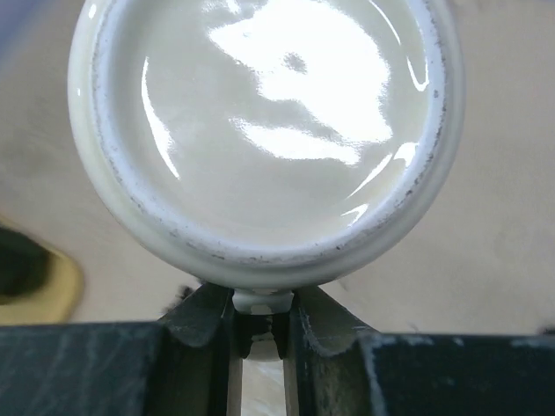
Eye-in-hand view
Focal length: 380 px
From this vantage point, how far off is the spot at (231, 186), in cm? 8.1 centimetres
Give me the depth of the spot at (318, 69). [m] 0.083 metres
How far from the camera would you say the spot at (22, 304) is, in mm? 388 millimetres
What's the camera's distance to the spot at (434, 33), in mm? 80 millimetres
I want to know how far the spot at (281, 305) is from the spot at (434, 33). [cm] 7.1 centimetres
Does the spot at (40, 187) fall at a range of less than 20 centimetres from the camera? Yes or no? No
